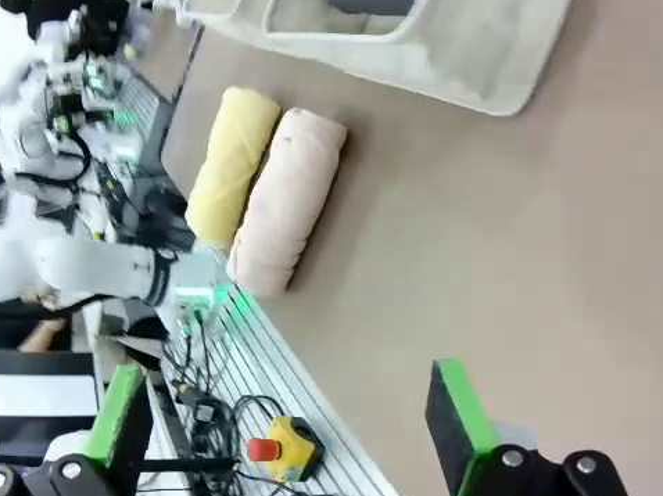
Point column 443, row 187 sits 43.0 centimetres from the camera.
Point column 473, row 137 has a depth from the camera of 41.0 centimetres.
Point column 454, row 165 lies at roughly 42.3 centimetres from the camera.
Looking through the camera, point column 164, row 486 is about 105.2 centimetres away.
